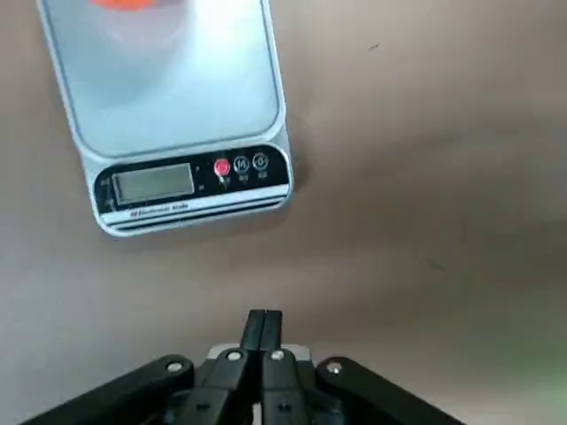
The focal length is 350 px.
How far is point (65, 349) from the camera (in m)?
0.273
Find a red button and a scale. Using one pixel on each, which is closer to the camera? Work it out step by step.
Red button: at (221, 166), depth ≈ 25.9 cm
Scale: at (170, 83), depth ≈ 23.2 cm
Comparison: 23.2 < 25.9
Closer to the camera: scale
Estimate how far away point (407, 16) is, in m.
0.294
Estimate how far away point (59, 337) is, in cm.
27.1
